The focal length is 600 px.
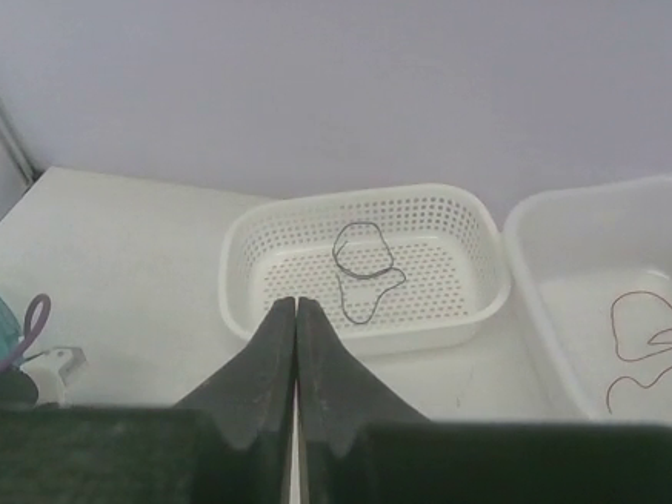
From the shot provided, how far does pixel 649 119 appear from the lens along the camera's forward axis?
720 mm

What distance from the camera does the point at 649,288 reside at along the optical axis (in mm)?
822

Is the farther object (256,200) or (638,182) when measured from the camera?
(256,200)

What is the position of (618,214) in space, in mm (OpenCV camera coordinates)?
(364, -50, 786)

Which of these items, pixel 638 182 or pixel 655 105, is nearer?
pixel 655 105

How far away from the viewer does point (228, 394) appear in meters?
0.084

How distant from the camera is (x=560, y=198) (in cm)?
75.6

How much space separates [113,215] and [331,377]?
999 mm

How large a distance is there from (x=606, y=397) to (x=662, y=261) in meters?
0.219

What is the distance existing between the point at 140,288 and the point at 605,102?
67.8cm

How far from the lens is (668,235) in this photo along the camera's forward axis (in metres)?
0.797

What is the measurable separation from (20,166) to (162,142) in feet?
1.148

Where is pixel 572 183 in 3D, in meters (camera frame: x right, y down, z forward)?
(0.319, -0.093, 0.820)

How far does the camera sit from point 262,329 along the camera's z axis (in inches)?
4.48

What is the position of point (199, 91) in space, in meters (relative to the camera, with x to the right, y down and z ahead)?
(-0.202, -0.241, 0.878)

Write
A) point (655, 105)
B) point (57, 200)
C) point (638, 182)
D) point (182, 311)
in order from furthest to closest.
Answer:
point (57, 200) → point (182, 311) → point (638, 182) → point (655, 105)

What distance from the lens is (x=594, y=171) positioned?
79.7 cm

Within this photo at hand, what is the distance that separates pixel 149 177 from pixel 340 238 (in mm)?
397

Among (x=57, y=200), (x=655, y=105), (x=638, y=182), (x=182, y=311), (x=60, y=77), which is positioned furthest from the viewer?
(x=57, y=200)

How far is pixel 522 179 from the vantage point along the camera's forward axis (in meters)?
0.838

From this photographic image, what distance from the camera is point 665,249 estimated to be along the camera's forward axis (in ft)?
2.654

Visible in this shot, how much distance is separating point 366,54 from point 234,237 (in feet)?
0.985

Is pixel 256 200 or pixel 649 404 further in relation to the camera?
pixel 256 200
